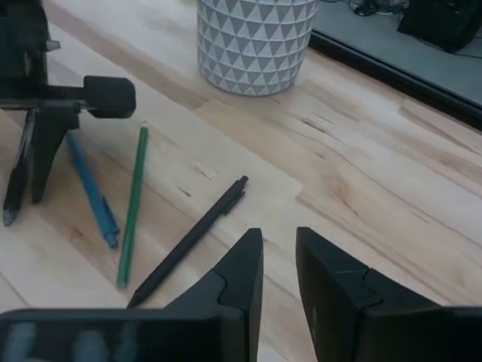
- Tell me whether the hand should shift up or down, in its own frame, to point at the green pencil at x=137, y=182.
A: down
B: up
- A
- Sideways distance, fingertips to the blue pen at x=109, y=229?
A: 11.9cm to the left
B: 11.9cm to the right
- A
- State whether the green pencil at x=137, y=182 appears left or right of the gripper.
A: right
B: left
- B
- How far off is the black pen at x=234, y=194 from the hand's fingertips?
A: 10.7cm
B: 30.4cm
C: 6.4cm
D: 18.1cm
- D
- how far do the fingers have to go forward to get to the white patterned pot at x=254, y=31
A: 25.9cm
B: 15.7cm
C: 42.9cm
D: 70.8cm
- A
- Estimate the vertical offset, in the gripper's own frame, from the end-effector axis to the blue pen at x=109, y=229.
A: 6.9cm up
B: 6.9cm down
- B
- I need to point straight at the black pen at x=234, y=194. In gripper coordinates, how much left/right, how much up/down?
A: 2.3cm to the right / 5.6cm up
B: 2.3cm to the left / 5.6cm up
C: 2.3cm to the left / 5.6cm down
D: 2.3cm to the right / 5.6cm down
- C
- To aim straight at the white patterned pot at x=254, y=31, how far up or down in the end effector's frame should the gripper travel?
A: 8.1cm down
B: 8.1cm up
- B
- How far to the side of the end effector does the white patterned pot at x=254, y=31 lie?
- 0.5cm to the left
